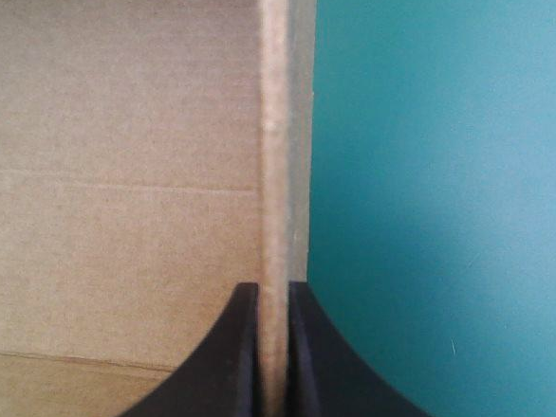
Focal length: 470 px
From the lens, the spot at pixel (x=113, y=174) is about 0.178 m away.
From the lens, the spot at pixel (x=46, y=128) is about 0.176 m away.
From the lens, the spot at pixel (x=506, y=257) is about 0.327 m away.
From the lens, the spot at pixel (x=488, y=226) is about 0.336 m away.
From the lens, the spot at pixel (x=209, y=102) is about 0.172 m away.
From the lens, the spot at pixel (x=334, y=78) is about 0.414 m away.
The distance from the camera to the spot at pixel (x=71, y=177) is 0.179 m.
